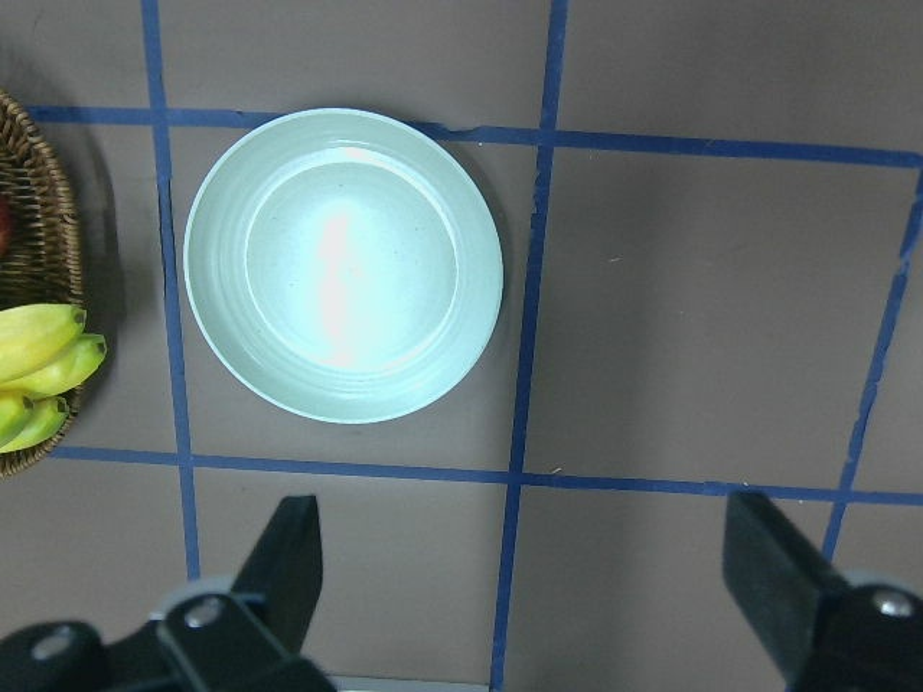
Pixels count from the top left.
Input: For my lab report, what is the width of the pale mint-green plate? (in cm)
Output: around 19.6 centimeters
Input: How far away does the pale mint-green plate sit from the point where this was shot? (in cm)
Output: around 42.9 centimeters
